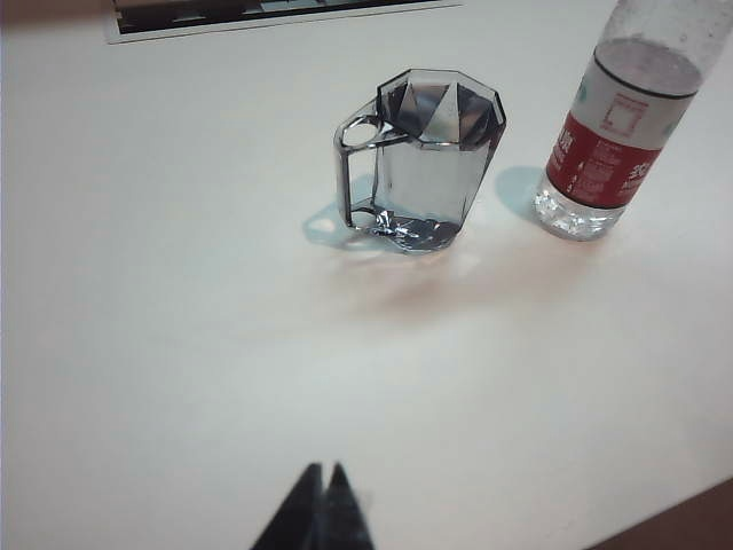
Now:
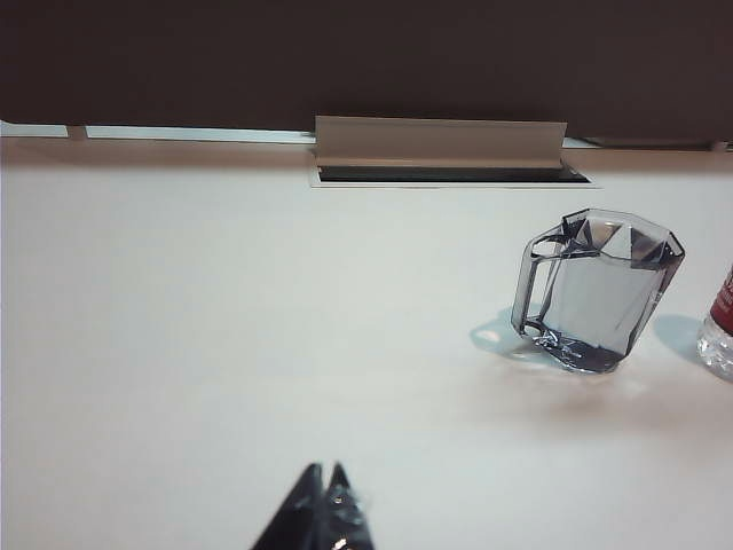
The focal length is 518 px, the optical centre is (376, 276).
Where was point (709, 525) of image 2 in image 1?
[524, 399]
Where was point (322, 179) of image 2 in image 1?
[122, 30]
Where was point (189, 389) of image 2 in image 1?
out of view
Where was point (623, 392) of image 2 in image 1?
[460, 268]
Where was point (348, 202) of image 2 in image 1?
[157, 61]
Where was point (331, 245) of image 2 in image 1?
[136, 129]
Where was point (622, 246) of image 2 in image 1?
[449, 115]
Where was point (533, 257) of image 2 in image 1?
[343, 147]
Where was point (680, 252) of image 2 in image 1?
[502, 121]
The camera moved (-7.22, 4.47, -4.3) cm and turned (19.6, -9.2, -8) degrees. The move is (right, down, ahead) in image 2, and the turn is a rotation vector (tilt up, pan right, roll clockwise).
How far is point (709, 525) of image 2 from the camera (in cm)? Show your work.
Same point in image 1: (524, 399)
Lens distortion: small
Without the rotation = (524, 399) rotated by (-19.6, 9.2, 8) degrees = (617, 661)
Shift in y = 661 − 525 = 136 px
Pixels from centre = 661 − 276 = 385 px
Depth = (focal length × move down − pixels from centre × move ahead) ÷ shift = (518 × 4.47 − 385 × (-4.3)) ÷ 136 = (2315.46 − (-1655.5)) ÷ 136 = 3970.96 ÷ 136 = 29.2 cm
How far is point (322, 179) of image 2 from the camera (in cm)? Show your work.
Same point in image 1: (122, 30)
Lens distortion: small
Without the rotation = (122, 30) rotated by (-19.6, 9.2, 8) degrees = (257, 209)
Shift in x = 257 − 322 = -65 px
Pixels from centre = 257 − 376 = -119 px
Depth = (focal length × move right − pixels from centre × move ahead) ÷ shift = (518 × (-7.22) − (-119) × (-4.3)) ÷ (-65) = (-3739.96 − 511.7) ÷ (-65) = -4251.66 ÷ (-65) = 65.4 cm
